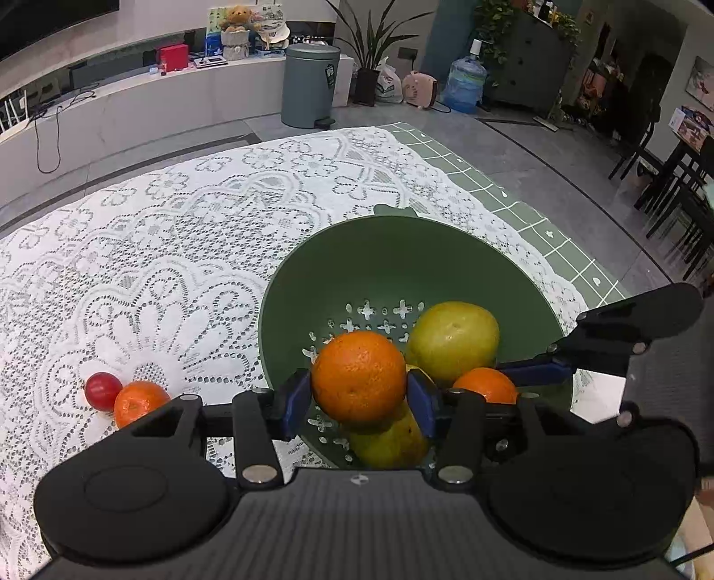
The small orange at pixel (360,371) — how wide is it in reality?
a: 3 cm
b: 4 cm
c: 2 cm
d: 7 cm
b: 4 cm
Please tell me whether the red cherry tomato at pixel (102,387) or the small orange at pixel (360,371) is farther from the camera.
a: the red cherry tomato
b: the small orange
a: the red cherry tomato
